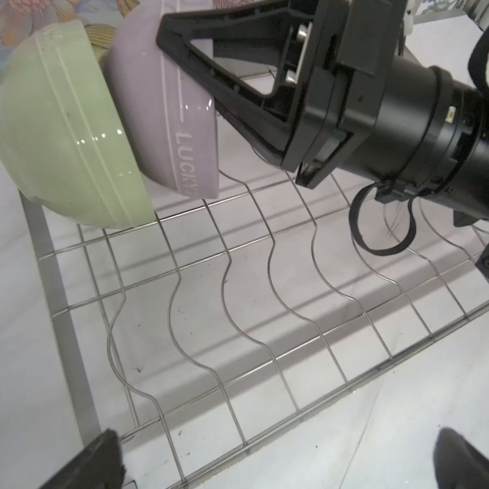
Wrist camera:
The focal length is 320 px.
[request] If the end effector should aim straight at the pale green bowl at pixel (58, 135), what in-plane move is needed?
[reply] 10.8 centimeters to the left; 7.1 centimeters up
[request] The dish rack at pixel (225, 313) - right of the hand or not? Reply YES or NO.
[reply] NO
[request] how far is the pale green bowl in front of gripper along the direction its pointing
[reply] 11.0 centimeters
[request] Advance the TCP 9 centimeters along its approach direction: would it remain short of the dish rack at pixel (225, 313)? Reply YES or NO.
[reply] YES
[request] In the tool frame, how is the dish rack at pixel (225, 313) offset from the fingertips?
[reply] 4.2 centimeters to the left; 6.2 centimeters down; 15.9 centimeters forward
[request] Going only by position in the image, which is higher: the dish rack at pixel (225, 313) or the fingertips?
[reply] the dish rack at pixel (225, 313)
